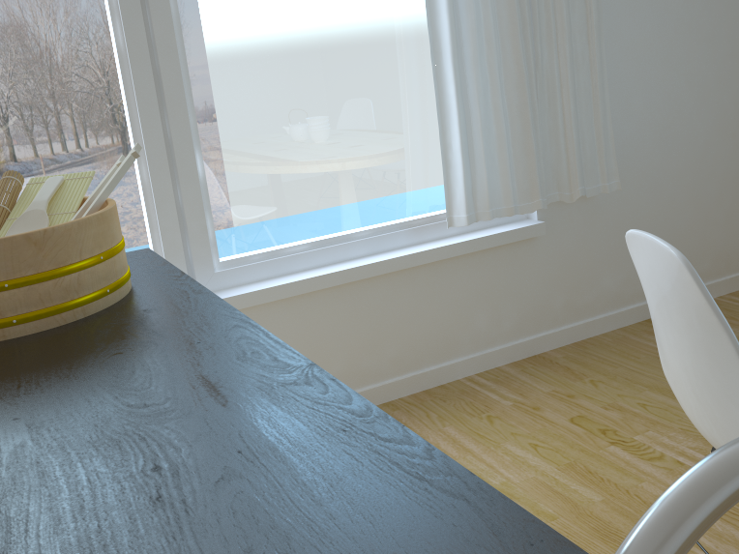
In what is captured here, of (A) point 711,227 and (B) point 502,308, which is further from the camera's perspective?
(A) point 711,227

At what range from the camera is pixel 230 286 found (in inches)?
114

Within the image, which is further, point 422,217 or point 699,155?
point 699,155

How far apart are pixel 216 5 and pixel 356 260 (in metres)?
0.98

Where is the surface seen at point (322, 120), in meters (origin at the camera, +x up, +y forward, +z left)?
(0.55, 2.97, 0.16)

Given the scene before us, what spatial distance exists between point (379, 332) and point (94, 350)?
2.09 m

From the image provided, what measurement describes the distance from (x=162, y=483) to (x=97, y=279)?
0.61 metres

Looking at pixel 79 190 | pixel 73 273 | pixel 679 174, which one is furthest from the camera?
pixel 679 174

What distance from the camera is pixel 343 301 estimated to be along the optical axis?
3032 millimetres

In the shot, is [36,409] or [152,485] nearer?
[152,485]

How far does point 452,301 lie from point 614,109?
104 cm

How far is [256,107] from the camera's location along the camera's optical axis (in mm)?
2858

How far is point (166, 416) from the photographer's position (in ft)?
2.77

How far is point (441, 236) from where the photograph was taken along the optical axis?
3237 millimetres

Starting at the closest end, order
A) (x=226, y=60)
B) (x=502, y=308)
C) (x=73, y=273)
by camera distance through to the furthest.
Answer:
(x=73, y=273) → (x=226, y=60) → (x=502, y=308)

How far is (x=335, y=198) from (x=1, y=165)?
109 cm

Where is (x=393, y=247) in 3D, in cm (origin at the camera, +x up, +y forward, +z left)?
(11, 315, -9)

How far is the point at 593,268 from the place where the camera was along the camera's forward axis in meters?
3.52

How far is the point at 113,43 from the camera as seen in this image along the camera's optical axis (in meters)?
2.62

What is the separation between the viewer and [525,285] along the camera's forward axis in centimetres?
338

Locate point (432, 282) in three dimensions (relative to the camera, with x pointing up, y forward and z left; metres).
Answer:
(-0.02, 3.19, -0.24)

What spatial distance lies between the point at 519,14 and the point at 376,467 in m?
2.63

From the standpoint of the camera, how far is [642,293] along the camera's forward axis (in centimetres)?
367
